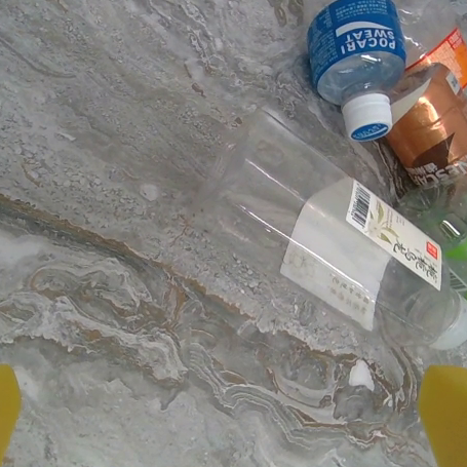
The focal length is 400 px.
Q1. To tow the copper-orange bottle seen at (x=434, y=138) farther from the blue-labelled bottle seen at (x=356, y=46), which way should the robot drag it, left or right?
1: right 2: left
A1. 1

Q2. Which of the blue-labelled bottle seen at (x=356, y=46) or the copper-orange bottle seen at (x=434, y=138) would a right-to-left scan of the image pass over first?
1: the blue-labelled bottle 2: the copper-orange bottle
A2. 2

